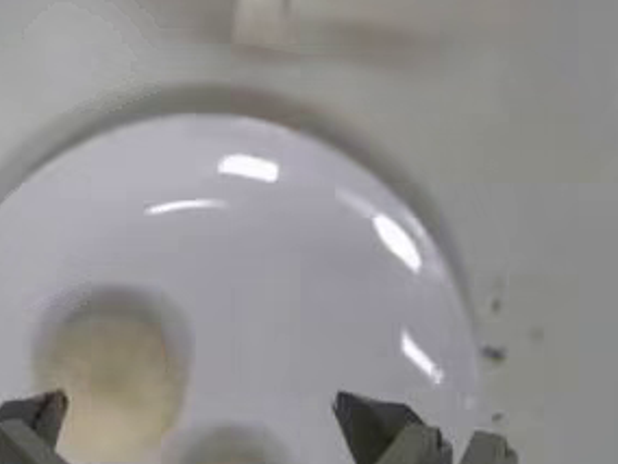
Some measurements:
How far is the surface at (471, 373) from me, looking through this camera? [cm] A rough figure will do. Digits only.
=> 44
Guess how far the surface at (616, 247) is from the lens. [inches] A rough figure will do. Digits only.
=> 19
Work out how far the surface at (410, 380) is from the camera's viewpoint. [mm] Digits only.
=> 440
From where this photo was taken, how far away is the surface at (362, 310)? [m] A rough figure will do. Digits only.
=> 0.43
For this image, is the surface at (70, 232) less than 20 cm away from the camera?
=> Nope
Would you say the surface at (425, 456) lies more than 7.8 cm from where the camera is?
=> Yep
